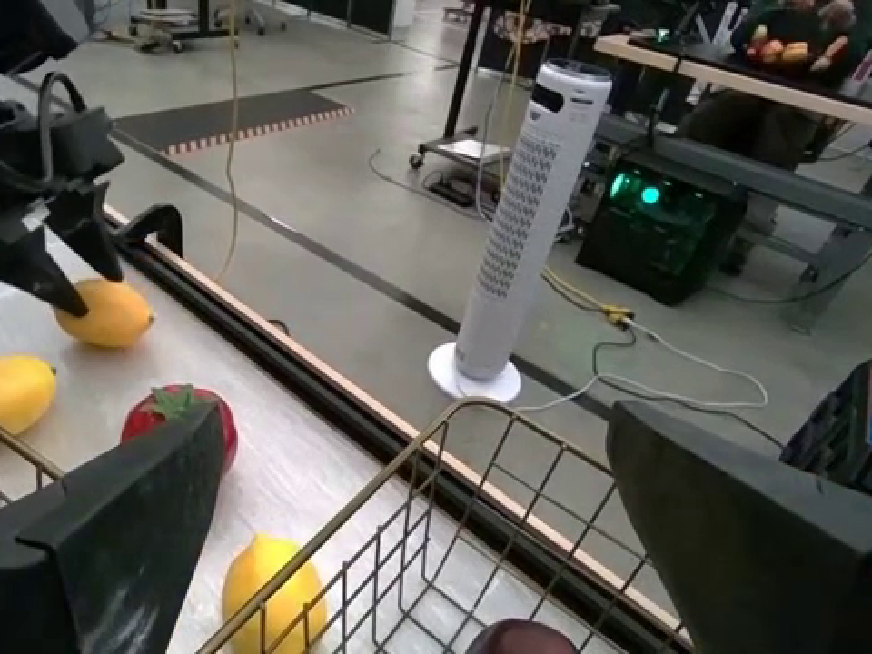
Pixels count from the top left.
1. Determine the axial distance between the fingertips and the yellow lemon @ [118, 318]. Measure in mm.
About 336 millimetres, forward only.
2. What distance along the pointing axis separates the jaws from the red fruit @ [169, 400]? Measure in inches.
About 8.9 inches along the axis.
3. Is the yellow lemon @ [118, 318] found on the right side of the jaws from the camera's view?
No
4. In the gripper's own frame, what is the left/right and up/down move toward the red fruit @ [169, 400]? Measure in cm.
The gripper should go 12.8 centimetres left and 11.0 centimetres down.
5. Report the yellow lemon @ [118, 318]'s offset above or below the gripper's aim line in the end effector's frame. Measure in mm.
Shift 96 millimetres down.
